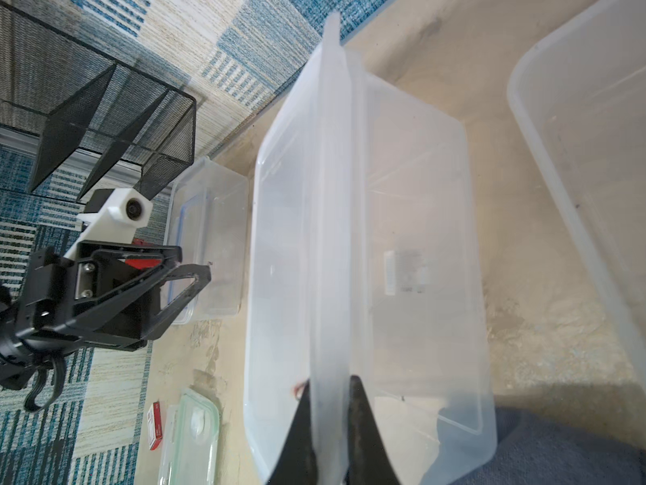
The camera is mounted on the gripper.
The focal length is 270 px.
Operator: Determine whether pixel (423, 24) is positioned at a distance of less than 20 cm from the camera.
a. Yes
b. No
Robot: b
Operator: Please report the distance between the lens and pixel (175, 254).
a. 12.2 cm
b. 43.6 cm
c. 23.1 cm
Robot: c
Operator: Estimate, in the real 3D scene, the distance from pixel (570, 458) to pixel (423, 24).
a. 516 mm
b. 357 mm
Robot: b
